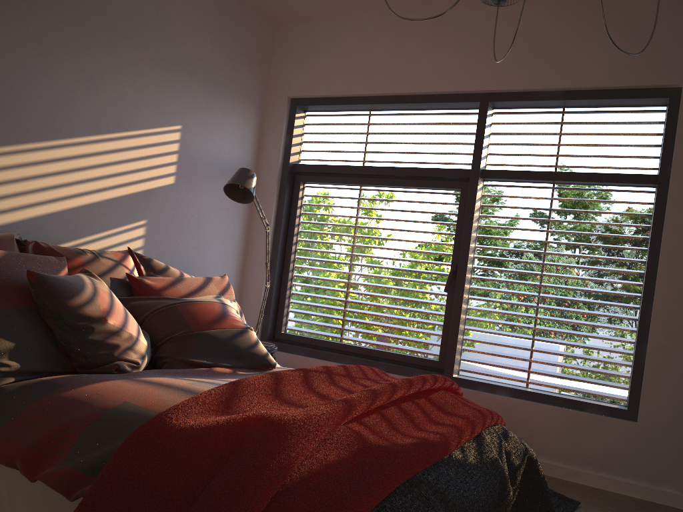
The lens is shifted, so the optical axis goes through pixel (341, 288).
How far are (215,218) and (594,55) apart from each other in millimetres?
2671

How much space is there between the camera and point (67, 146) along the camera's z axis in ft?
10.1

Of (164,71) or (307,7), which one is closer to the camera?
(164,71)

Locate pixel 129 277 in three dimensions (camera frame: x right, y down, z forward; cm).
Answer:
(-109, -6, 302)

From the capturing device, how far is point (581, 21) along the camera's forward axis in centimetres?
359

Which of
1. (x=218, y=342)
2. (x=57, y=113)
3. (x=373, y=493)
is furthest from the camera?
(x=57, y=113)

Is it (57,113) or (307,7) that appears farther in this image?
(307,7)

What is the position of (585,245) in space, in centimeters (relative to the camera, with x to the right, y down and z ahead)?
(152, -27, 369)

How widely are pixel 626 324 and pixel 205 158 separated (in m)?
2.92

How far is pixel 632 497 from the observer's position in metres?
3.34

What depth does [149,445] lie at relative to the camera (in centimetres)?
159

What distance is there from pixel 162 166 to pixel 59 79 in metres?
0.82

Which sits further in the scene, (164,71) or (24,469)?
(164,71)

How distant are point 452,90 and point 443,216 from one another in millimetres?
837

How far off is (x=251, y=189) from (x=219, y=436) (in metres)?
2.18

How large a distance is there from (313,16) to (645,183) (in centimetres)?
258

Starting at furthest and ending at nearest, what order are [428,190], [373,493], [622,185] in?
[428,190] → [622,185] → [373,493]

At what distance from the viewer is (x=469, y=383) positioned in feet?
12.6

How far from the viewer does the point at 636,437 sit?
3355 millimetres

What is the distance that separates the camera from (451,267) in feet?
13.2

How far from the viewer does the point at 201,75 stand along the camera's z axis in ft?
12.8

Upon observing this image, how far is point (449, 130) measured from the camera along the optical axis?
411 cm

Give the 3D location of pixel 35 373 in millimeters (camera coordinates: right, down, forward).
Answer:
(-1136, 314, 2193)
